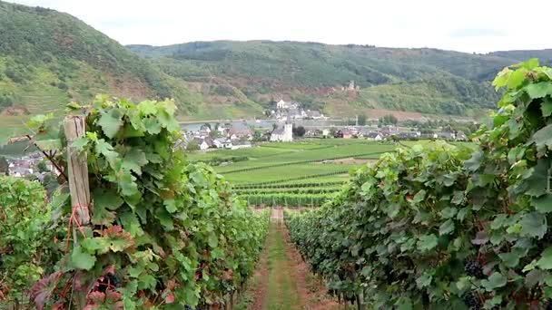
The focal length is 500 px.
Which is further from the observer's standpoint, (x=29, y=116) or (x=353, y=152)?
(x=353, y=152)

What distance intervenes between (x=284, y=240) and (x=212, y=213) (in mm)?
28430

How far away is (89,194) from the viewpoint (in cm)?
301

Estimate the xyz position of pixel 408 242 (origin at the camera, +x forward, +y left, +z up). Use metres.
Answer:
(4.80, -1.27, -0.85)

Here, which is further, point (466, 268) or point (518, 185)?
point (466, 268)

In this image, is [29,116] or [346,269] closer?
[29,116]

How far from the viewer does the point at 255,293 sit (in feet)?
56.5

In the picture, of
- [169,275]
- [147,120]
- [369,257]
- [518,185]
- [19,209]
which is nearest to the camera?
[518,185]

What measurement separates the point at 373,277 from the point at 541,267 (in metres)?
4.05

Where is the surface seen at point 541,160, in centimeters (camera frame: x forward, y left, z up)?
(274, -146, -3)

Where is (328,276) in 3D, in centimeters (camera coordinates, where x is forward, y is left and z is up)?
(1353, -142, -329)

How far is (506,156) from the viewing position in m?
3.36

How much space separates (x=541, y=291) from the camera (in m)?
3.24

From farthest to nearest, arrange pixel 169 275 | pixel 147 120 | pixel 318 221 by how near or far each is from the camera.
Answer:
pixel 318 221 → pixel 169 275 → pixel 147 120

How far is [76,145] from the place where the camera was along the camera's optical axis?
9.21ft

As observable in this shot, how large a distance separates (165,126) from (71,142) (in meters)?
0.75

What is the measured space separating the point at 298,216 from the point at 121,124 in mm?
27720

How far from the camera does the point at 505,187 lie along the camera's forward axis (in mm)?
3570

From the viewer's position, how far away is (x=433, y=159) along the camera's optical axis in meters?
4.62

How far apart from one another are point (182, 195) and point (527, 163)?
2.88m

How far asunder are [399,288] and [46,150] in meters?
4.00

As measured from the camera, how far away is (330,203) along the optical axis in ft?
46.8

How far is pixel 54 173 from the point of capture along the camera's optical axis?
11.2 ft
